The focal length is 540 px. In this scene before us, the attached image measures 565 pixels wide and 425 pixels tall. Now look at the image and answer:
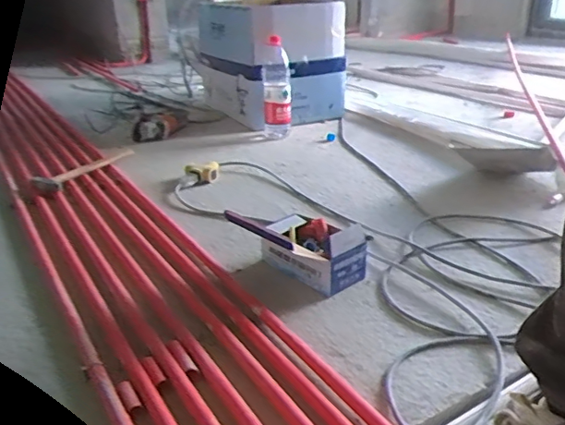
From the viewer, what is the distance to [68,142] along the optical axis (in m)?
1.843

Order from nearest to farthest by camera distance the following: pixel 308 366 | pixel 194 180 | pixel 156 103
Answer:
1. pixel 308 366
2. pixel 194 180
3. pixel 156 103

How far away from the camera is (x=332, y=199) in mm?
1324

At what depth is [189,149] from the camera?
1.697 m

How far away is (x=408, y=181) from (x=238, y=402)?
90.1 centimetres

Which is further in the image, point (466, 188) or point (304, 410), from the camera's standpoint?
point (466, 188)

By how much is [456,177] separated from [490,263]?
46.9 centimetres

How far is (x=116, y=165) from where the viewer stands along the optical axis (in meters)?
1.541

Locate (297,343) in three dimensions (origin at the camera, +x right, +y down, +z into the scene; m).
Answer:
(0.023, 0.197, 0.808)

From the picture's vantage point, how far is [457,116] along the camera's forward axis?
2.142 meters

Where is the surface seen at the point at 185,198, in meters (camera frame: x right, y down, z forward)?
(-0.242, -0.036, 1.334)

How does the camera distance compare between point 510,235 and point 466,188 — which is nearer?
point 510,235

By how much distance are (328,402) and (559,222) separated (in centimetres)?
76.5

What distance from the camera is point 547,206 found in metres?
1.229

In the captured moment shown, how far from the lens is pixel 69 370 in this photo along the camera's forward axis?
2.652 ft

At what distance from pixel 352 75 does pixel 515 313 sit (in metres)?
1.947

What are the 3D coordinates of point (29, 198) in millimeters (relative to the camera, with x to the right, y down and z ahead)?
(-661, -37, 1399)

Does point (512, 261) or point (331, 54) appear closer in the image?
point (512, 261)

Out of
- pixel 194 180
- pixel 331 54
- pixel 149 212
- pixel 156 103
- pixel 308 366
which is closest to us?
pixel 308 366

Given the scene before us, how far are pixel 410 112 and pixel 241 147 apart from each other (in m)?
0.614

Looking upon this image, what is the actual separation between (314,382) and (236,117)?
1.404 m

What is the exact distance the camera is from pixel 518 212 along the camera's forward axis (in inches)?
47.98

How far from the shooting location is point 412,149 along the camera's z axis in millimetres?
1688
